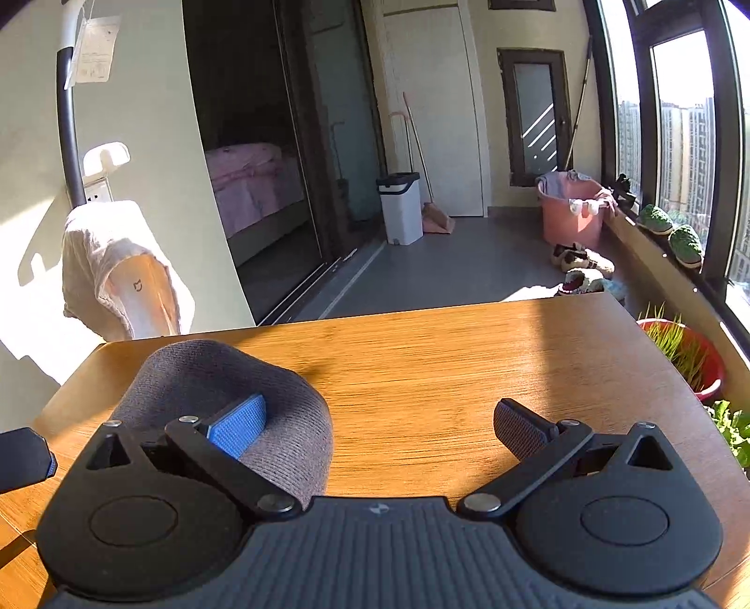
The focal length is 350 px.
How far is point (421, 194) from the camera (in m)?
2.237
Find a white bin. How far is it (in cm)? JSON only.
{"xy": [401, 206], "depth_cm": 185.9}
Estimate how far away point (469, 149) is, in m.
2.048
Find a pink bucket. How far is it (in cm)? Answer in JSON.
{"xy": [572, 211], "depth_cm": 146.2}
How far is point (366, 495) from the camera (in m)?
0.161
